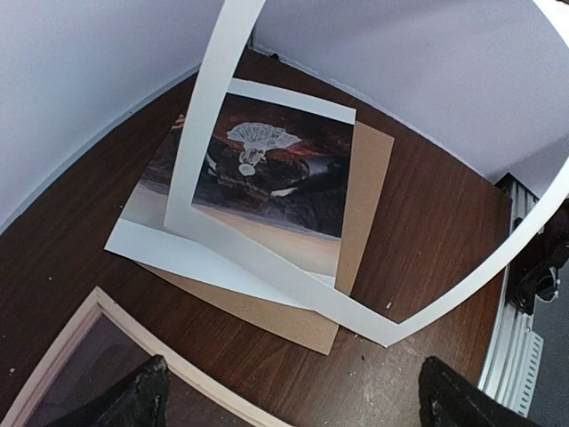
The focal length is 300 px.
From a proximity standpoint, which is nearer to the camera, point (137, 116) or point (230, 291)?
point (230, 291)

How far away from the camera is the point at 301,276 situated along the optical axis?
0.348 m

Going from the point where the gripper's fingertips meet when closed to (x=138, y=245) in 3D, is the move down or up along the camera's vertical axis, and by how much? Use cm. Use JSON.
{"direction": "up", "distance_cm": 2.5}

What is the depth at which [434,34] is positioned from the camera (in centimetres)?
44.3

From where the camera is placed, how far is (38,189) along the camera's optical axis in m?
0.362

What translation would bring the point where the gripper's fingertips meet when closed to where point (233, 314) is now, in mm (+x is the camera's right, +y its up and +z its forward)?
(-69, -52, 235)

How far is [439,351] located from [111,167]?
1.788 ft

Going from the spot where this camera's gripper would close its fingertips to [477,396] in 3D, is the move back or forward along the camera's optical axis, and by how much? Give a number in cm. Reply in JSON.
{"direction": "back", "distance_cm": 3.1}

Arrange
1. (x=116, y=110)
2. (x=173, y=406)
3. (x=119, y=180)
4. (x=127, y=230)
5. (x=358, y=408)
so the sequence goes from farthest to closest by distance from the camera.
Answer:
(x=116, y=110)
(x=119, y=180)
(x=127, y=230)
(x=358, y=408)
(x=173, y=406)

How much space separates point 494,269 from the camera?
0.245 metres

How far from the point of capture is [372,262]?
39.4cm

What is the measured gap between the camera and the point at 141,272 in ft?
1.097

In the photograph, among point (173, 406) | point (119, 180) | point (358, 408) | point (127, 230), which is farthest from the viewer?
point (119, 180)

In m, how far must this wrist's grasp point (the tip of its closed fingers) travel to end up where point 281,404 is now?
0.244

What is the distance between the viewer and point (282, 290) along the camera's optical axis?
349 millimetres

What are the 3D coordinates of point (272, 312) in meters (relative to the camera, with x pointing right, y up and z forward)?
(-0.023, -0.104, 0.336)

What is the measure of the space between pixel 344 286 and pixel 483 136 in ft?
1.507

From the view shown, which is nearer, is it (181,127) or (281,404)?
(281,404)

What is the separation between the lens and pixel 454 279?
402 mm

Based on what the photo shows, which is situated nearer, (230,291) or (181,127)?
(230,291)

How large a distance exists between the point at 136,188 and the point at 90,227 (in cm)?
8.7

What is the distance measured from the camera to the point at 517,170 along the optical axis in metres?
0.532

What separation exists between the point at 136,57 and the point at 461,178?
2.113ft

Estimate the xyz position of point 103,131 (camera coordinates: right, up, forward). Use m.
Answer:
(-0.332, 0.161, 0.439)

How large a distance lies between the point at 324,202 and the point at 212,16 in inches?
18.55

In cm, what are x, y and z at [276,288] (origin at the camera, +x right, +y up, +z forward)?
(-1.9, -7.8, 35.0)

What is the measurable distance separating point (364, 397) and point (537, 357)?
32.7 cm
